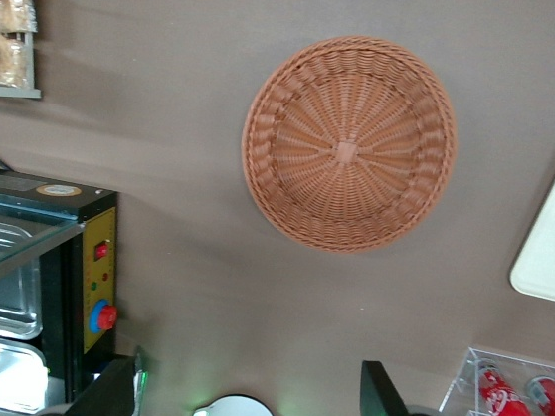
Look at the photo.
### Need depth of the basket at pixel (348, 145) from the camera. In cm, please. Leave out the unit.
56.9

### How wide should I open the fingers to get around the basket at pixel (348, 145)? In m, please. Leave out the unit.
0.292

